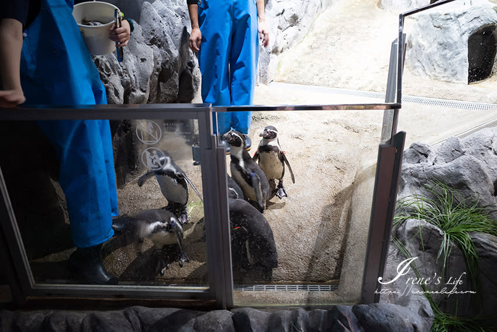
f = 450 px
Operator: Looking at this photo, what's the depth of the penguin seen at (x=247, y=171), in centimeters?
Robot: Roughly 231.1 centimeters from the viewpoint.
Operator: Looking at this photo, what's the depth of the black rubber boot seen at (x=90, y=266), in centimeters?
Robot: Roughly 243.8 centimeters from the viewpoint.
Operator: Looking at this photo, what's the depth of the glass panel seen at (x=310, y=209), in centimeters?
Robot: Roughly 231.9 centimeters from the viewpoint.
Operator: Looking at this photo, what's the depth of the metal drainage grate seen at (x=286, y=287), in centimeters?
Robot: Roughly 241.5 centimeters from the viewpoint.
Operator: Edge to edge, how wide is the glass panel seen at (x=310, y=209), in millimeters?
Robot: The glass panel seen at (x=310, y=209): about 775 millimeters.
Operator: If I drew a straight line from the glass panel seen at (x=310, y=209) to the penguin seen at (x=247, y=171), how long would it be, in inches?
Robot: They're about 15.0 inches apart.
